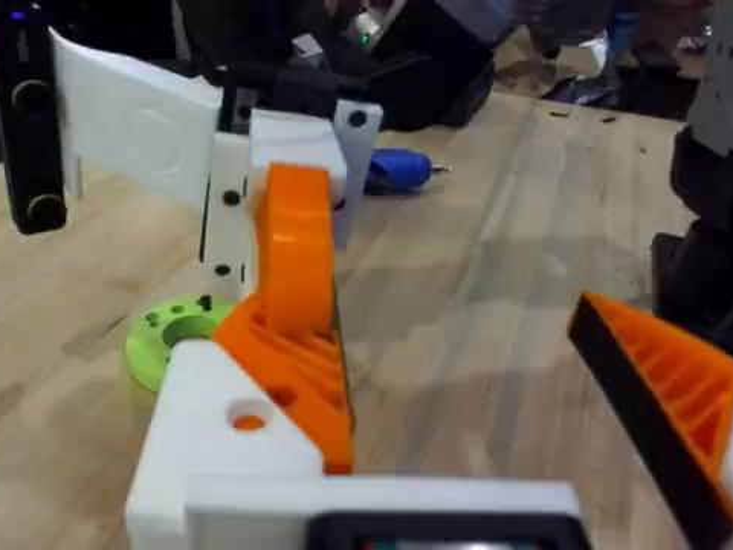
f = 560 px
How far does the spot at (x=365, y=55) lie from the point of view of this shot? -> 13.3 inches
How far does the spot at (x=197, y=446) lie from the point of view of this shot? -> 5.3 inches
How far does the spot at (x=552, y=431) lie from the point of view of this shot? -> 14.6 inches
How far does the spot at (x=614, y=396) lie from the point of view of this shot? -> 7.1 inches
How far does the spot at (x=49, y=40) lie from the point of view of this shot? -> 10.3 inches
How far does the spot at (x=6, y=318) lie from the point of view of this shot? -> 16.1 inches
